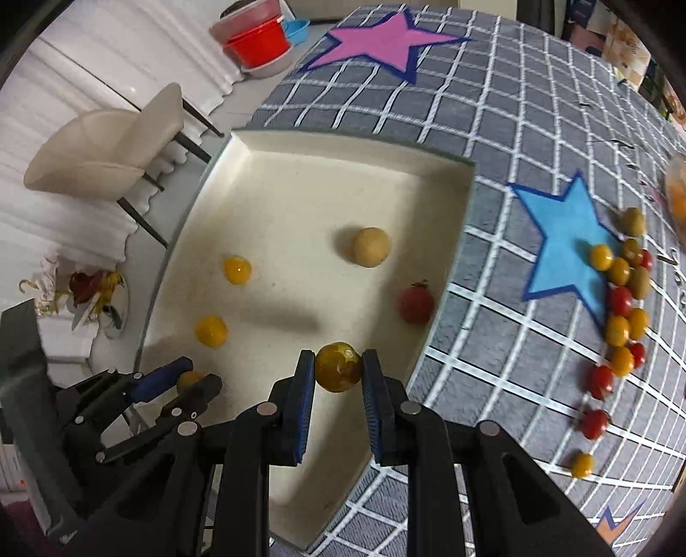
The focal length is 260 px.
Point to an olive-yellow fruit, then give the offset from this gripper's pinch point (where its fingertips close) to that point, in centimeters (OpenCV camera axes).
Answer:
[338,371], offset (0.0, -0.2, -1.8)

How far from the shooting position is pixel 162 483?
0.148ft

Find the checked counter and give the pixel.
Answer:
[514,108]

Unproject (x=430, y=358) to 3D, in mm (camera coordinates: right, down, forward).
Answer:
(59, 41, 155)

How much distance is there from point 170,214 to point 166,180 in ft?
0.953

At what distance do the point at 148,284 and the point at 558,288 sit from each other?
4.624ft

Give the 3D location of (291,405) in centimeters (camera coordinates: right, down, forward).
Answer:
(-1.4, 3.6, 7.8)

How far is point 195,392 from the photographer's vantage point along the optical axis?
0.504ft

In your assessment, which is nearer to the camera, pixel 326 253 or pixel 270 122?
pixel 326 253

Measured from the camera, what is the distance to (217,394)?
0.174 m

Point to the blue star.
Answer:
[562, 244]

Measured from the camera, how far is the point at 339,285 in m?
0.177

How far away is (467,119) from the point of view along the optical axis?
0.171m

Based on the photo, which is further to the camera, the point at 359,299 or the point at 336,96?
the point at 336,96

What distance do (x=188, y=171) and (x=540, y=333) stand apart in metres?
1.467

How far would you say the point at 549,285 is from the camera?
0.451 ft

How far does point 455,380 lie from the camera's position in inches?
5.83

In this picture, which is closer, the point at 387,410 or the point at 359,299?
the point at 387,410

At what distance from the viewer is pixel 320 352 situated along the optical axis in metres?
0.117

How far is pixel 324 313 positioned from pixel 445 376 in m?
0.090
